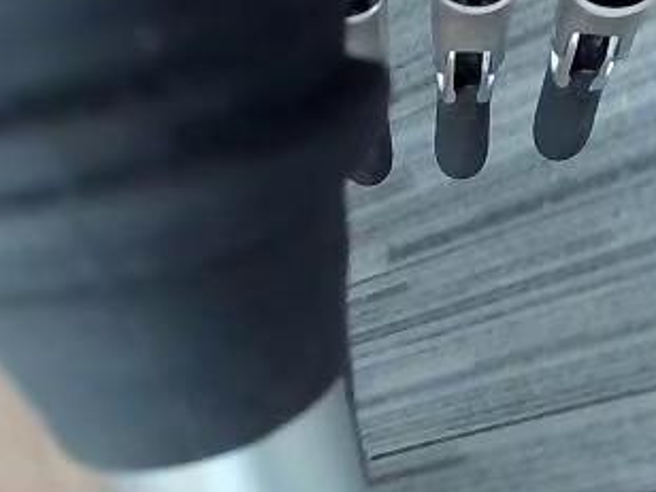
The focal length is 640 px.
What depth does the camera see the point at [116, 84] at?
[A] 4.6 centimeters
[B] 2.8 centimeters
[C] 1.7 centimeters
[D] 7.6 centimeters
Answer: A
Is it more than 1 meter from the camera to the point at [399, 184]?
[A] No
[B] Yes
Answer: A
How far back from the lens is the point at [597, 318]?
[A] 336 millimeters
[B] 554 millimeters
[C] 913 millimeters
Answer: B
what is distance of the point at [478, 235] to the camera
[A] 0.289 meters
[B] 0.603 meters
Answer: B
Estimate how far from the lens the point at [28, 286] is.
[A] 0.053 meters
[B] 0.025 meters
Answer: A
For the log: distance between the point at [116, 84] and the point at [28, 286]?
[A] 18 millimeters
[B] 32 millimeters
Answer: A
